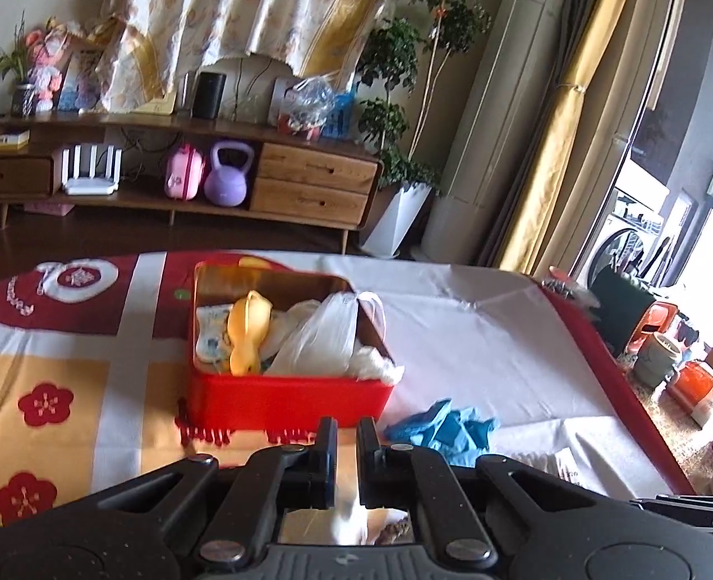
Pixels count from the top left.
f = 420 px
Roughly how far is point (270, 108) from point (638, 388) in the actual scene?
roughly 1.77 m
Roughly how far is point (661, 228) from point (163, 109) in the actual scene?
roughly 2.77 m
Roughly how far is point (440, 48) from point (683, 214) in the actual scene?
roughly 2.07 m
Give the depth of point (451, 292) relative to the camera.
roughly 0.72 m
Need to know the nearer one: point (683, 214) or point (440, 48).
point (440, 48)
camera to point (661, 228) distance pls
roughly 2.08 m
